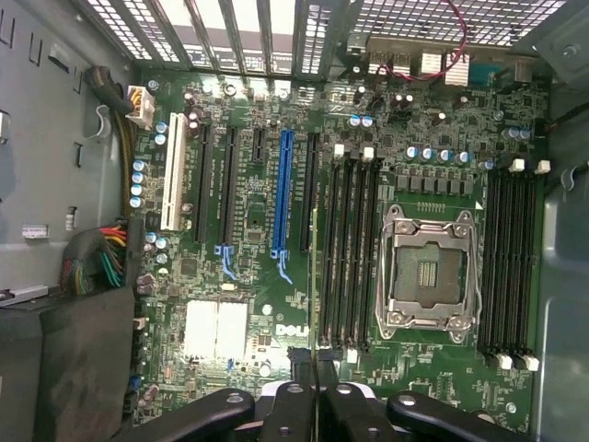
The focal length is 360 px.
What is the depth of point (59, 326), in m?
0.169
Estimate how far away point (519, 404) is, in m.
0.282
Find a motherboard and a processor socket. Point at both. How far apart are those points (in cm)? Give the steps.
Motherboard: pixel (416, 175), depth ≈ 28.1 cm
Processor socket: pixel (426, 284), depth ≈ 27.8 cm
Gap in the image plane ≈ 8.5 cm
Depth gap = 28.1 - 27.8 = 0.3 cm
Straight-line distance = √(gap in the image plane² + depth gap²) = √(8.5² + 0.3²) = 8.5 cm
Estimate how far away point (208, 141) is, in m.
0.275
